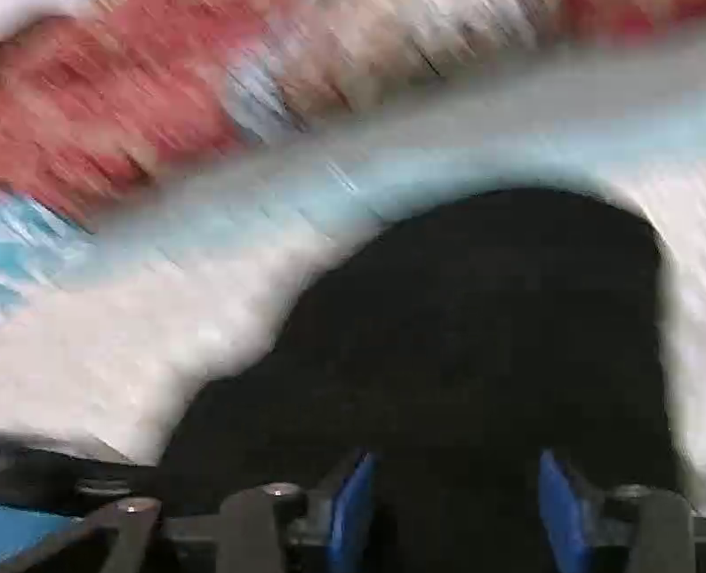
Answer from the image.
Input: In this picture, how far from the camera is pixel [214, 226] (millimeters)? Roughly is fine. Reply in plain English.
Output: The image puts pixel [214, 226] at a depth of 643 mm.
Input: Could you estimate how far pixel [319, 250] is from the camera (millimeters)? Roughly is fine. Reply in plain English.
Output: Along the camera's viewing axis, pixel [319, 250] is 492 mm out.
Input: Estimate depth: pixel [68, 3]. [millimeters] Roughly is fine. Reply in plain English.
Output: The distance from the camera to pixel [68, 3] is 1353 mm.
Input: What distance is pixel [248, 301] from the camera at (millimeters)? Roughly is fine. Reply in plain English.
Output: As far as I can tell, pixel [248, 301] is 464 mm from the camera.
